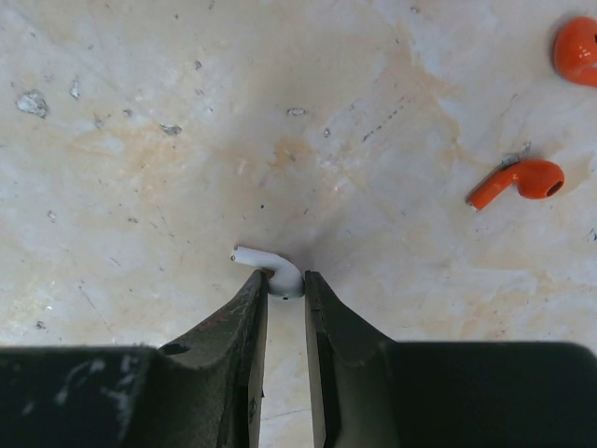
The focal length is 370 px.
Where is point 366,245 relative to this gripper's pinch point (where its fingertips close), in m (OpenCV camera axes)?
(0.031, -0.012, 0.001)

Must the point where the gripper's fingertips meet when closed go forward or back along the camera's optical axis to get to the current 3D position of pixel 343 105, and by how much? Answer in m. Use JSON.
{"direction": "back", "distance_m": 0.023}

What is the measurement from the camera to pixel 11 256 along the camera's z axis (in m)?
0.137

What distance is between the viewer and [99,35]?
110 mm

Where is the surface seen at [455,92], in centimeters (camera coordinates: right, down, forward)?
(5.5, -4.7, 12.8)

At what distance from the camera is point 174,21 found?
111mm

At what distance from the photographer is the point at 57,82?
115mm

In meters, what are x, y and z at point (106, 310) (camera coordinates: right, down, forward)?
(-0.080, 0.035, 0.151)

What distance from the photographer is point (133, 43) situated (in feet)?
0.368

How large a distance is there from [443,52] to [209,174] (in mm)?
90

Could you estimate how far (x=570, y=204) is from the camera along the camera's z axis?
0.151 meters

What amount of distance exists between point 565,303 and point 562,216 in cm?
4.9

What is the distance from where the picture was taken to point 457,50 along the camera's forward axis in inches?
4.80

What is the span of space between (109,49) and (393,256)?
12.6 centimetres

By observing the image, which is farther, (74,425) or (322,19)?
(322,19)

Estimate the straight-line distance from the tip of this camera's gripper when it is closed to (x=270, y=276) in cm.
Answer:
0.7

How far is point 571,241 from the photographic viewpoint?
159mm

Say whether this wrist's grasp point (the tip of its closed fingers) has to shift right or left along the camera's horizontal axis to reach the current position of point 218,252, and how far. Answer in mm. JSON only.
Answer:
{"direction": "left", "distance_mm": 28}

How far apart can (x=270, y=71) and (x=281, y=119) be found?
1.6cm

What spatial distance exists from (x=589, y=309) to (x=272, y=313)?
0.154 m

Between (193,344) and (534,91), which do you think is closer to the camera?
(193,344)

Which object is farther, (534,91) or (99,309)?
(99,309)

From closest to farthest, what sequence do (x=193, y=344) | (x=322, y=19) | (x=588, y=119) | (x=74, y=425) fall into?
1. (x=74, y=425)
2. (x=193, y=344)
3. (x=322, y=19)
4. (x=588, y=119)

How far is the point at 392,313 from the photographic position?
16.6cm

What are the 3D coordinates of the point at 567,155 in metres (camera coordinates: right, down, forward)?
(0.105, -0.028, 0.142)

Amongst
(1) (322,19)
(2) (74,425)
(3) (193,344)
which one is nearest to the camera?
(2) (74,425)

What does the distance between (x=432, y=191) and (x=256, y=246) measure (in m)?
0.073
